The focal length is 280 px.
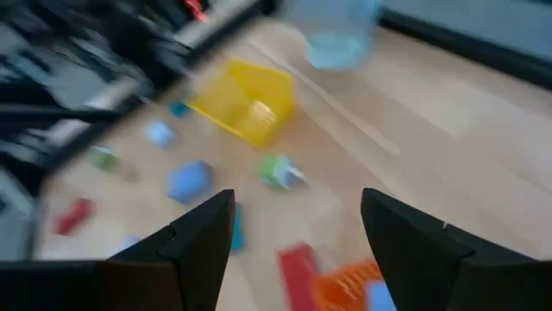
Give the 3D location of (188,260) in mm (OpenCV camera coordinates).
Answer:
(-20, 24, 63)

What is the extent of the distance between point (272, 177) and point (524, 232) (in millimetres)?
241

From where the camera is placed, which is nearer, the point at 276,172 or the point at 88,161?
the point at 276,172

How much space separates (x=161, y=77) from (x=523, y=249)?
65.0 centimetres

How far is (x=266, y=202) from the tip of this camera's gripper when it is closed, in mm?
252

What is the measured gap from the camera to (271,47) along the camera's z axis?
1.812 feet

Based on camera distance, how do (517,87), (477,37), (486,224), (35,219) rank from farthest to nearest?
1. (35,219)
2. (477,37)
3. (517,87)
4. (486,224)

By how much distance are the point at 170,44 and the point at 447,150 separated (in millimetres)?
586

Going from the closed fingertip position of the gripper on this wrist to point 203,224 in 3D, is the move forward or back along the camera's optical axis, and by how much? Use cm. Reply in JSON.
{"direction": "back", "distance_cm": 3.4}

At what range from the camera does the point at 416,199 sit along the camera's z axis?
0.933ft

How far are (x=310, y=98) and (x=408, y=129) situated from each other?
0.152 m

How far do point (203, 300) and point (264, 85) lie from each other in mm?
409

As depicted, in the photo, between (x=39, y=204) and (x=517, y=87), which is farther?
(x=39, y=204)

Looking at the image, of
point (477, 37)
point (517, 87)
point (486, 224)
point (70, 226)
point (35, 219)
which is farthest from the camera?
point (35, 219)

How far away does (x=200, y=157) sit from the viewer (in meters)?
0.456

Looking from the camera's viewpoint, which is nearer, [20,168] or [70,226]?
[70,226]

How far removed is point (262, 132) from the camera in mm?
398

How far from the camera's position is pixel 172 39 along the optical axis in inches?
24.95

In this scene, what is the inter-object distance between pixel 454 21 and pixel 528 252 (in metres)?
0.309

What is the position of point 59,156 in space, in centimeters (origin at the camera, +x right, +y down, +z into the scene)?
(-48.5, 0.5, 62.5)

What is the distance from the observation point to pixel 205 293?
7.5 centimetres

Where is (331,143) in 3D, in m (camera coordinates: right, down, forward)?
(0.074, -0.014, 0.366)

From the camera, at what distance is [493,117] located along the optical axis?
29.9cm

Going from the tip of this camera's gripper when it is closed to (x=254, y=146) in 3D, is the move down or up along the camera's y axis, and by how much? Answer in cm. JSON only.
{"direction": "up", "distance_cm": 3.0}

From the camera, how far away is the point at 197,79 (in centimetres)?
59.8

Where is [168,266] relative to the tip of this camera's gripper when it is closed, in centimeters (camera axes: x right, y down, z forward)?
(-3.2, 0.4, -5.4)

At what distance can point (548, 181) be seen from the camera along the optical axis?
0.812 feet
